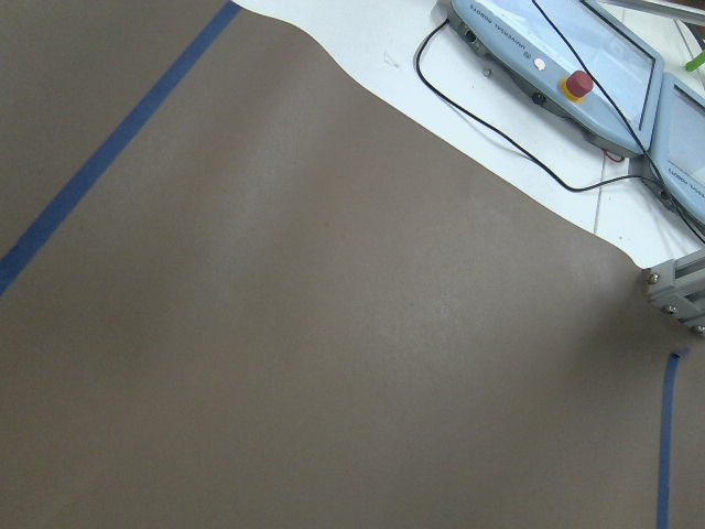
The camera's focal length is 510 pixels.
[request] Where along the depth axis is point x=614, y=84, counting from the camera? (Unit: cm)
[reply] About 66.1 cm.
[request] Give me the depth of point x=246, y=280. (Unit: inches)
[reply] Approximately 10.8 in.
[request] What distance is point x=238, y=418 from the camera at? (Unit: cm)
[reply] It's 24.7 cm away.
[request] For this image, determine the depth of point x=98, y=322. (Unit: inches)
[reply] Its depth is about 9.4 in.
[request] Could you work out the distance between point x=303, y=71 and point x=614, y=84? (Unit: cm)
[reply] Close to 49.6 cm.
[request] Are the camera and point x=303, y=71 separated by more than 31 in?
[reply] no
